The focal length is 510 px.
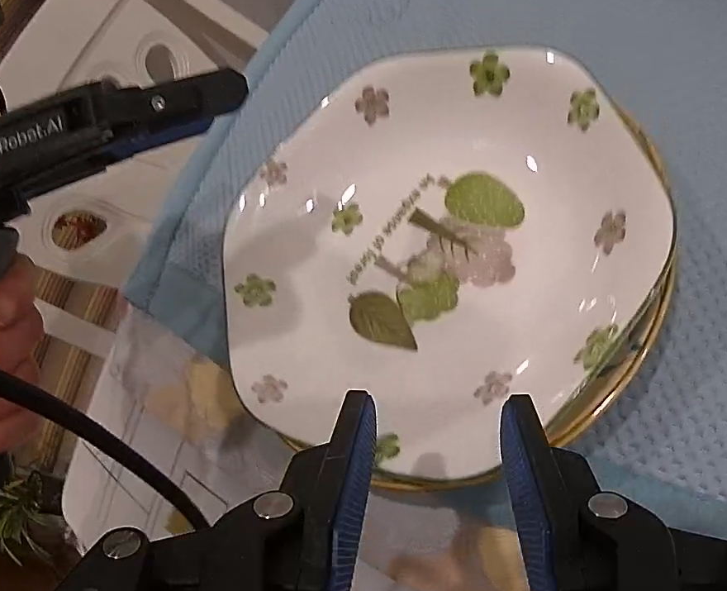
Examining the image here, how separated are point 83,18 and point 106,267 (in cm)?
23.2

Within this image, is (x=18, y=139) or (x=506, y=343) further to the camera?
(x=506, y=343)

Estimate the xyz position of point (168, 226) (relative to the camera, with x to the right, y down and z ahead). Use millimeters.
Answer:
(-141, -48, 344)

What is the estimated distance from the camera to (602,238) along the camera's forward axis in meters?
0.172

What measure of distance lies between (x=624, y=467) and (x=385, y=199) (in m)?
0.158

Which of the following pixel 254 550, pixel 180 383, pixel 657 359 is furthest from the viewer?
pixel 180 383

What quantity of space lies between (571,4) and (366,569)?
32.2 centimetres

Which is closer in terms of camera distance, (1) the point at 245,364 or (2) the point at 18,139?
(2) the point at 18,139

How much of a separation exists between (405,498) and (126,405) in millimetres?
212

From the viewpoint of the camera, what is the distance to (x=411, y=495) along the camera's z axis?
198 millimetres

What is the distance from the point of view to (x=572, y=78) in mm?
183

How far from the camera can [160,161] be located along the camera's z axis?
0.444 metres

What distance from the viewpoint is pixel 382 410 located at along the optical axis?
7.38 inches

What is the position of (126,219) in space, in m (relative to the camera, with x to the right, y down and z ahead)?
(-0.218, -0.067, 0.427)

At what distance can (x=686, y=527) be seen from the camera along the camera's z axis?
14.0 centimetres

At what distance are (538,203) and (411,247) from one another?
0.058 m

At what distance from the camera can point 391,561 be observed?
195 millimetres

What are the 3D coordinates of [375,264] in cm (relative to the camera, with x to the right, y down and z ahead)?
(0.5, -1.4, 22.8)

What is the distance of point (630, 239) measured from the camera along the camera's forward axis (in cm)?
15.7

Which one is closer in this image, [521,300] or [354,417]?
[354,417]

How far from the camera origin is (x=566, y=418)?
0.156 meters

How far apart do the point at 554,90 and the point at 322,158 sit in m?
0.118

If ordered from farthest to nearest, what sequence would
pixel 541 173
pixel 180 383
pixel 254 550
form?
pixel 180 383
pixel 541 173
pixel 254 550
